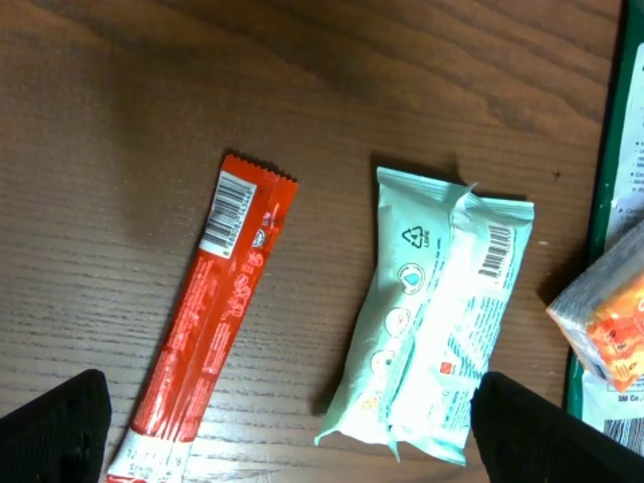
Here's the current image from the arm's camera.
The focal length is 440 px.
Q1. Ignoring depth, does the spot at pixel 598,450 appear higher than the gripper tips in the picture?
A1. no

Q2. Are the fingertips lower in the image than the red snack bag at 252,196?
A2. yes

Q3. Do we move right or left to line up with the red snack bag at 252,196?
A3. left

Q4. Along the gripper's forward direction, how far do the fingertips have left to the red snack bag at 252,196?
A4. 10.0 centimeters

